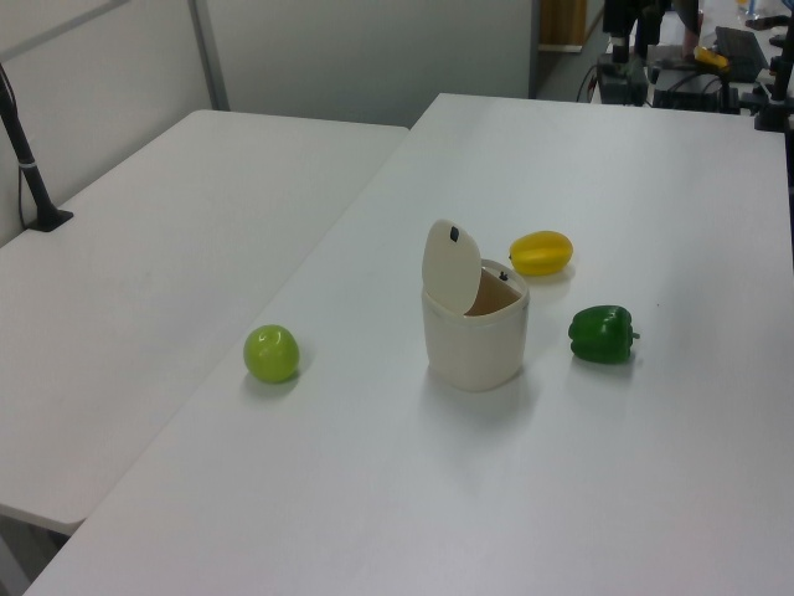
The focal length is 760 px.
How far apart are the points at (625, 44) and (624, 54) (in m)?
0.01
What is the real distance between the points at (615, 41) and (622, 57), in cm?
2.3
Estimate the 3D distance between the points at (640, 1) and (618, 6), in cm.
4.2
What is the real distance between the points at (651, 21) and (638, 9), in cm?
9.0
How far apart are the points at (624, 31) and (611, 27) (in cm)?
2.1
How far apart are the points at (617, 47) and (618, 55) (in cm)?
1.1
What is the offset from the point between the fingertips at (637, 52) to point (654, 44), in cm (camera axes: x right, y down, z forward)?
3.2, -2.0, 2.2
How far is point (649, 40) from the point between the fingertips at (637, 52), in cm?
4.4
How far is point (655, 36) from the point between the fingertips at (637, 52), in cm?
4.5
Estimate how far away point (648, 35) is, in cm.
109.3
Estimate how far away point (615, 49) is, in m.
1.03
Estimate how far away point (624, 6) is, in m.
0.98
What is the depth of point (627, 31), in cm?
100.9
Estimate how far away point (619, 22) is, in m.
0.99
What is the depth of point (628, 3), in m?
1.01
